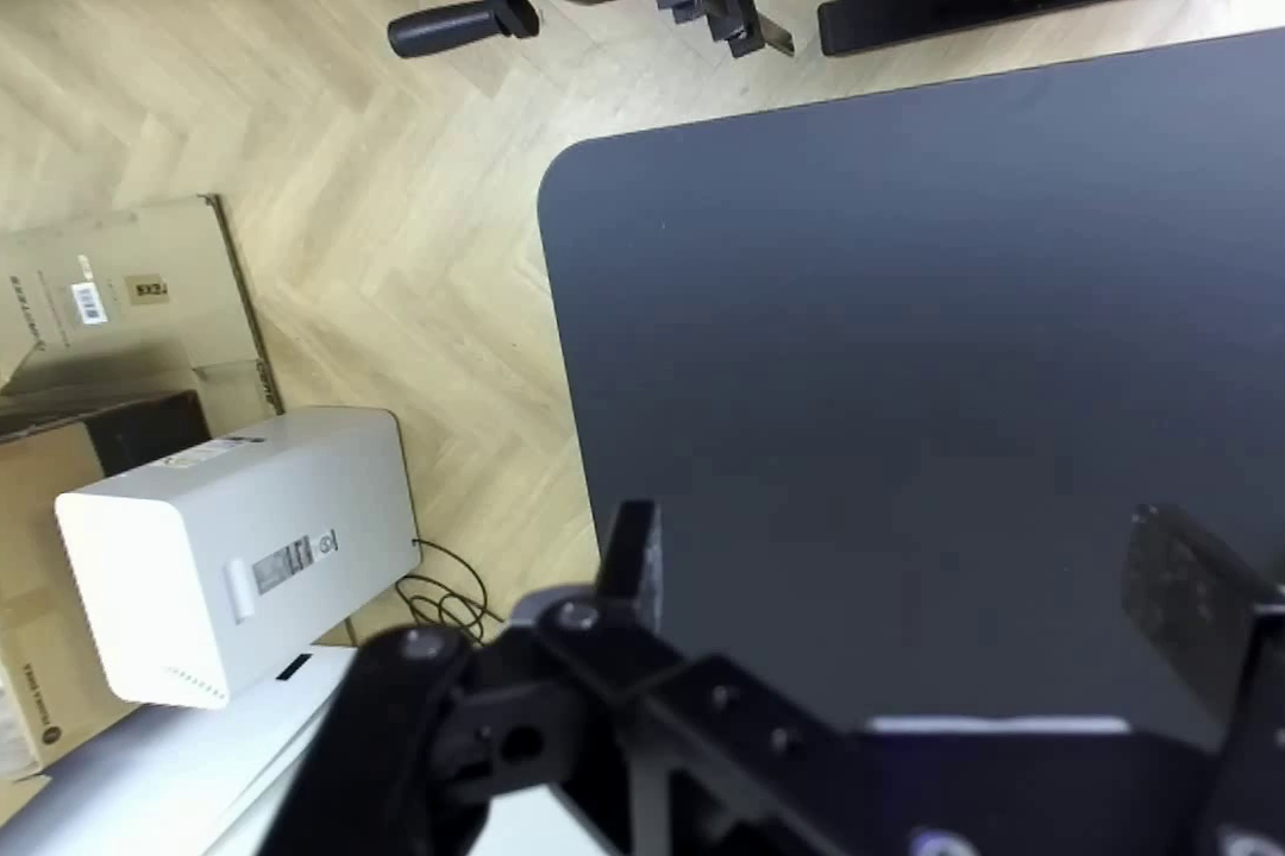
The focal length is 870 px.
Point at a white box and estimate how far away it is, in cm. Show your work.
Location: (243, 546)
Endpoints: (211, 440), (292, 661)
Span in the image = √((292 - 211)² + (661 - 440)²) = 235 px
Real span ≈ 38.6 cm
Depth = focal length · real span / span in the image = 870 · 38.6 / 235 = 142.9 cm
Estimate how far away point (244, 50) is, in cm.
151.8
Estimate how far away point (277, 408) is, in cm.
171.5
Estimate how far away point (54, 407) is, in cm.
164.8
